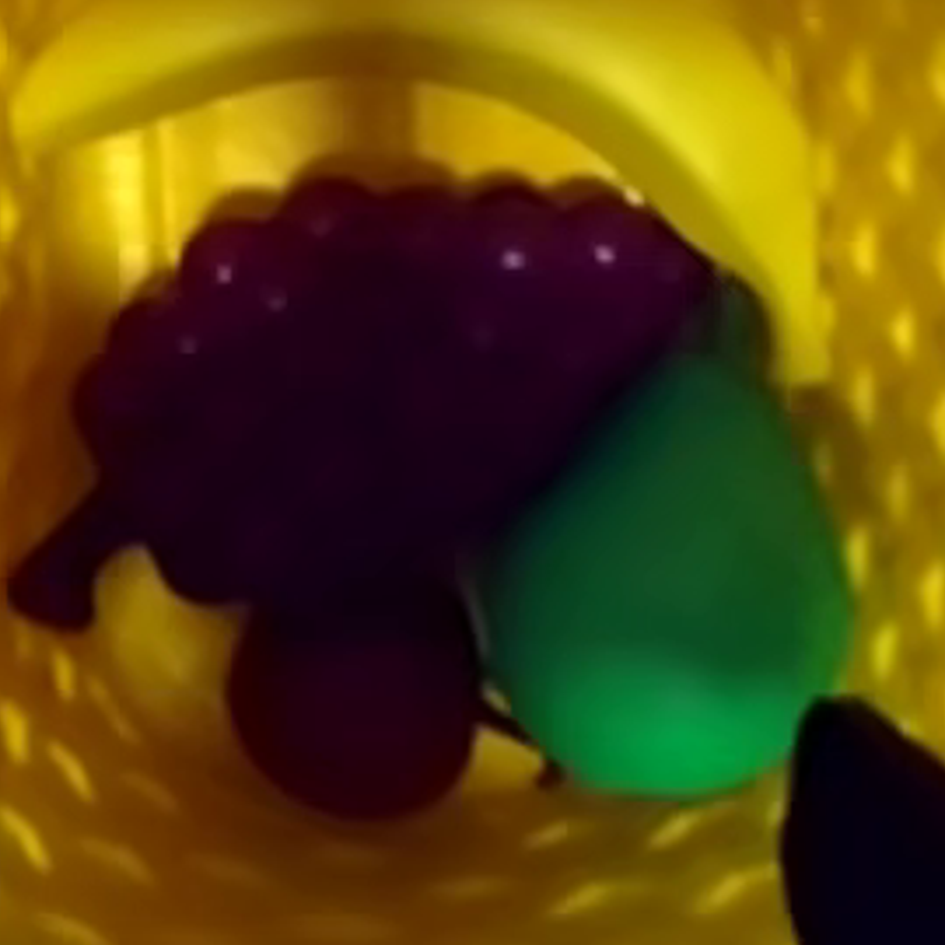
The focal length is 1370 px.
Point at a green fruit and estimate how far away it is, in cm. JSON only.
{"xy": [663, 582], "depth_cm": 21.4}
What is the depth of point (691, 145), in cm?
22.7
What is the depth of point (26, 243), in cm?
22.4
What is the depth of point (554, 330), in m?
0.216
